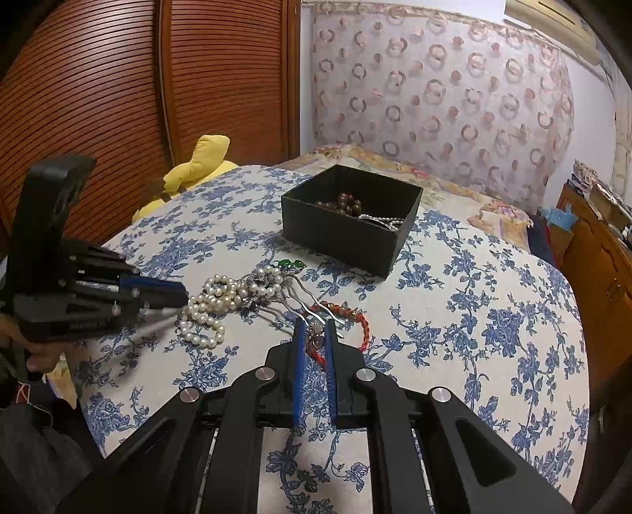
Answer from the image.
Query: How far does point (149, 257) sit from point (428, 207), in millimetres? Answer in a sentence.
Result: distance from point (428, 207) to point (149, 257) is roughly 1017 millimetres
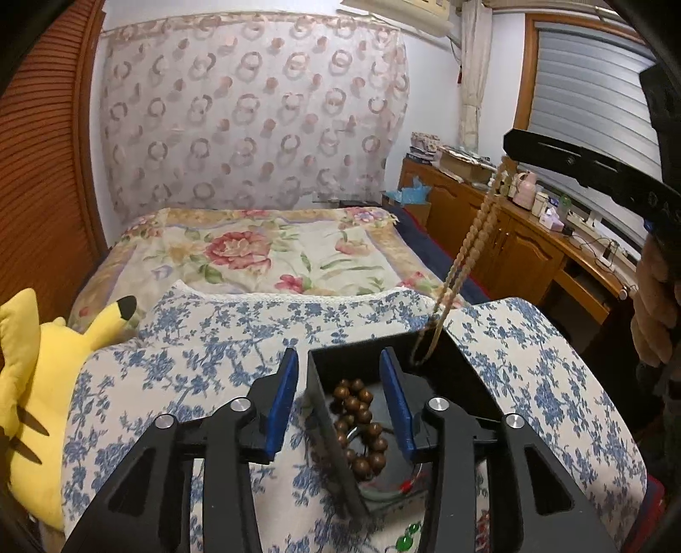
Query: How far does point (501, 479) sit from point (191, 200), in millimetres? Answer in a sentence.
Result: distance from point (191, 200) to point (501, 479) is roughly 2057 millimetres
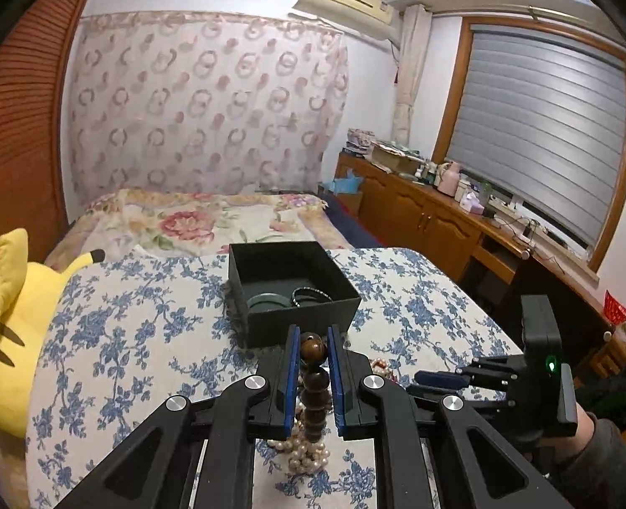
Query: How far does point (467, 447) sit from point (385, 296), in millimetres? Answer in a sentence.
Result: distance from point (385, 296) to point (467, 447) is roughly 356 millimetres
